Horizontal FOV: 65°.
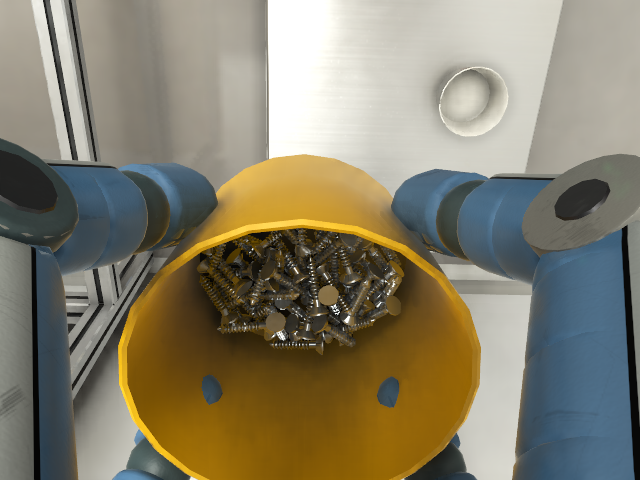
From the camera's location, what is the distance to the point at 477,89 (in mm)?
802

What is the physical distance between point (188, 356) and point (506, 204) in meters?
0.11

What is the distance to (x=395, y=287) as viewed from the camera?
17.8 centimetres

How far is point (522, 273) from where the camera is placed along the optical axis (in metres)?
0.09

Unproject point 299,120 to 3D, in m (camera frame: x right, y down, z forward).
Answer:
(-0.034, -0.196, 0.821)

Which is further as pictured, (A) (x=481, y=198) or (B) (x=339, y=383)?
(B) (x=339, y=383)

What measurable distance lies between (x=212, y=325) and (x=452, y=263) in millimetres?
909

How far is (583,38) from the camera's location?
2.788 feet

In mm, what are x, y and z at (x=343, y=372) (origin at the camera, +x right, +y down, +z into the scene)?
(9, 48, 183)

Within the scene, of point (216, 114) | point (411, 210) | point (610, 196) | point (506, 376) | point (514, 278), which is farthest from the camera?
point (216, 114)

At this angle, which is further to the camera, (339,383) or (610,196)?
(339,383)

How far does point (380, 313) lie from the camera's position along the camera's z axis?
0.19 meters

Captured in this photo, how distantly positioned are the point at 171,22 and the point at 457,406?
850 millimetres

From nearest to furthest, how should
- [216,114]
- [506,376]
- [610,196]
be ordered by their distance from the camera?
[610,196], [506,376], [216,114]

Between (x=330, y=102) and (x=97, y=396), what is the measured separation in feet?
1.86

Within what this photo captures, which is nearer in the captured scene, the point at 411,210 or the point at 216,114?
the point at 411,210

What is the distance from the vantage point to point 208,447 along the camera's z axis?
5.77 inches

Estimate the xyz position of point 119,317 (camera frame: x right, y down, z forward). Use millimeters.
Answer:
(-332, 128, 829)

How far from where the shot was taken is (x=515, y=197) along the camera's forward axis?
9.3 centimetres

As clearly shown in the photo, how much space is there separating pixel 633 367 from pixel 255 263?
0.446ft

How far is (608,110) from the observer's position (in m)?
0.90

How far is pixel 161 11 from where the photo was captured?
0.82 m

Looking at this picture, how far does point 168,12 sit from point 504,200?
2.819 feet
